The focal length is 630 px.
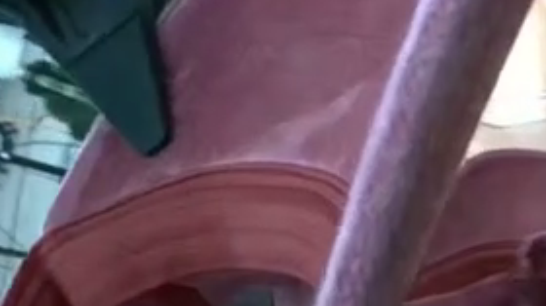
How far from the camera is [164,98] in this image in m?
0.182

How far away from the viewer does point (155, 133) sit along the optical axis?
0.588 ft

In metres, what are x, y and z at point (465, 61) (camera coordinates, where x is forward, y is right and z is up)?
(0.075, 0.022, 0.011)

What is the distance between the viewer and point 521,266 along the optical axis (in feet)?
1.452

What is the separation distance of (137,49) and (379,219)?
122mm

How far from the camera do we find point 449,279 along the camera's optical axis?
0.465 m

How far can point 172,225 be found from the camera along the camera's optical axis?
177mm

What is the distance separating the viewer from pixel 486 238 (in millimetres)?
472

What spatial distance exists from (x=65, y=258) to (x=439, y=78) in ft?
0.433

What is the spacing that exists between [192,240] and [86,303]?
0.036 meters

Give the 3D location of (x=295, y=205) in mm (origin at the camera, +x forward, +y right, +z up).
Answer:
(169, 6, -14)

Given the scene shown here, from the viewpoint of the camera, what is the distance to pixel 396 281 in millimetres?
77

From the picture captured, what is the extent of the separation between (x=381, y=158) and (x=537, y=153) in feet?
1.504

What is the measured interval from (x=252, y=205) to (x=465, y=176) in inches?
14.13

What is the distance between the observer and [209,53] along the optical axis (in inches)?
7.32

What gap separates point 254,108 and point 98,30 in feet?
0.165

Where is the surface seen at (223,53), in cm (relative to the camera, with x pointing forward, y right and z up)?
(18.5, -1.4, 2.8)

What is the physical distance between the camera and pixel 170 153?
7.13 inches
